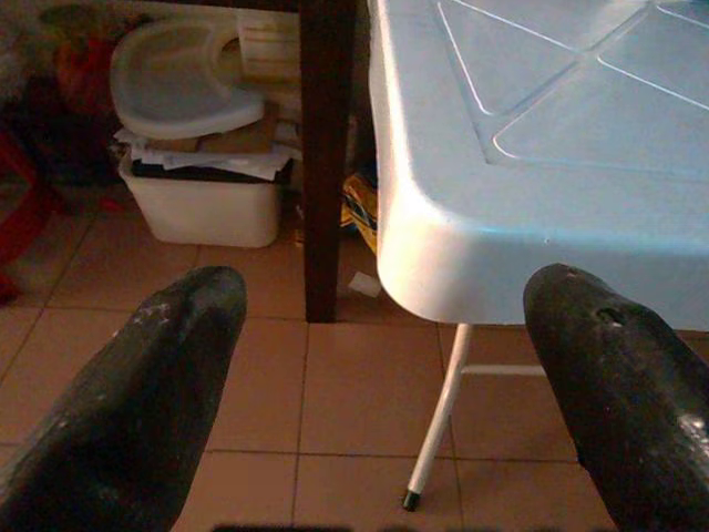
Guess how far the white tub at pixel column 201, row 200 is from the lens. Roughly is fine. -> 88 cm
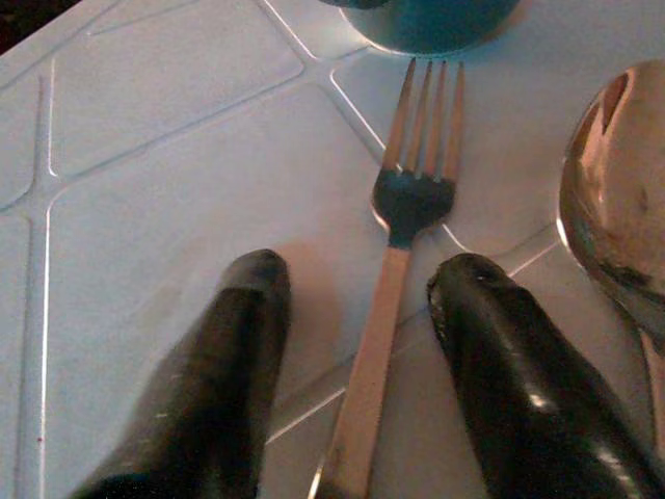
Guess how far the silver fork at pixel column 400, row 280 is from the lens. Roughly is fine. -> 10 cm
